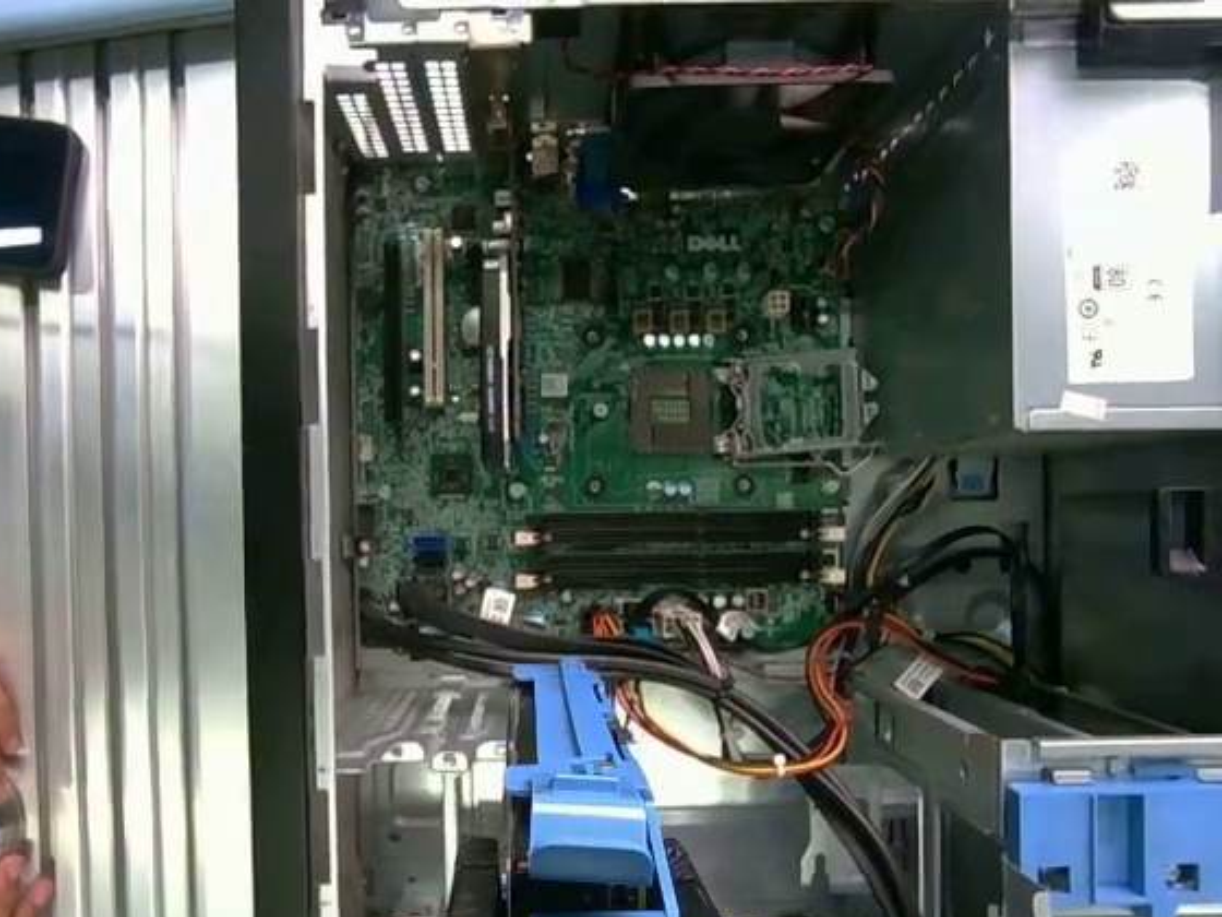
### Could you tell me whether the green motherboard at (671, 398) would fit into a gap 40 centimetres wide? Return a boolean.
True

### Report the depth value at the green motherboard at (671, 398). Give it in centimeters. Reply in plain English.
Roughly 43.0 centimetres from the viewpoint.

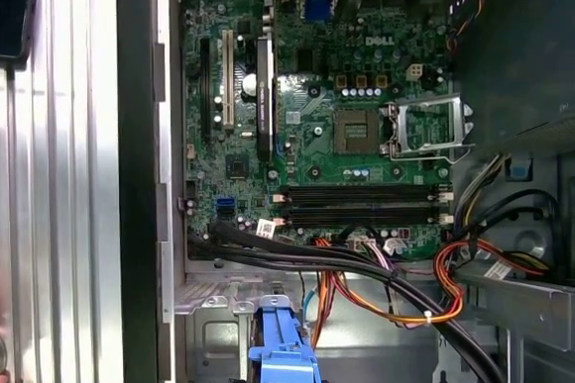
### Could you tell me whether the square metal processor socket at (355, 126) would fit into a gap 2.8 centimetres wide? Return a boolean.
False

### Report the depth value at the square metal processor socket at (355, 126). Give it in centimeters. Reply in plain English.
Roughly 35.8 centimetres from the viewpoint.

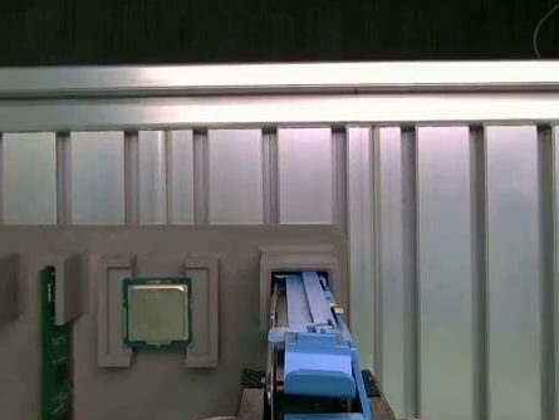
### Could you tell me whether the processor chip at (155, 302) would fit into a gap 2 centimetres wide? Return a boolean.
False

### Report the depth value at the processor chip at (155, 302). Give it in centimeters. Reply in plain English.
Roughly 26.4 centimetres from the viewpoint.

